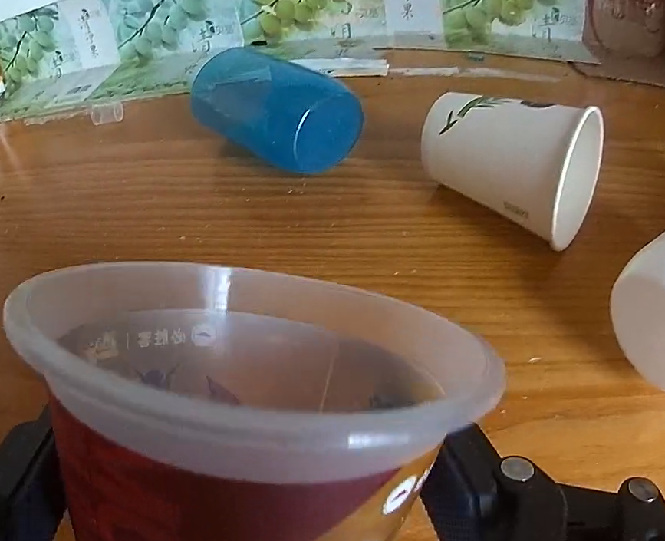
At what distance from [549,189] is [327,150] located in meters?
0.133

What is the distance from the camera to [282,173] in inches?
11.52

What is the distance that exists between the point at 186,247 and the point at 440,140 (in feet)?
0.484

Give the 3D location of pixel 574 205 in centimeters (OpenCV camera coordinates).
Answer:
(12.5, -3.1, 21.8)

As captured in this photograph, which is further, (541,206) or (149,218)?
(149,218)

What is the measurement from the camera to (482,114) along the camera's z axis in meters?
0.215

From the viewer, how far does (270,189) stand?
0.283 meters

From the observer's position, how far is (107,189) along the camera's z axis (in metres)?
0.301

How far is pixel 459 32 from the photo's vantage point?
42.7 centimetres

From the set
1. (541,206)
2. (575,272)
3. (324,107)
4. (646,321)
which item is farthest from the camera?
(324,107)

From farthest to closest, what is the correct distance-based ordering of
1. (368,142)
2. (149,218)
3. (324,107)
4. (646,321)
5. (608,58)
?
(608,58) → (368,142) → (149,218) → (324,107) → (646,321)

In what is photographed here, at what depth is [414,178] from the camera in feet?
0.915

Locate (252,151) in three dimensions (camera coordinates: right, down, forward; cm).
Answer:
(-4.9, -7.5, 28.8)

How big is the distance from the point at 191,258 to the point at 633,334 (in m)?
0.221

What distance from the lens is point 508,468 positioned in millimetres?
80

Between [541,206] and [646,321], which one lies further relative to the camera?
[541,206]

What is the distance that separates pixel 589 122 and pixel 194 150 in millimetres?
258

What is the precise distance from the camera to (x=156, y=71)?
0.443 m

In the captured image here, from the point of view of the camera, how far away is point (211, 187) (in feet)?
0.951

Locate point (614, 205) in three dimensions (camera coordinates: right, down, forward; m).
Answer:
(0.174, -0.036, 0.250)

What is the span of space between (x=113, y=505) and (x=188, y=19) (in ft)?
1.657

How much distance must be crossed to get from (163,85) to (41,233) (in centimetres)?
21.0

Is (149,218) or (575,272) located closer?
(575,272)
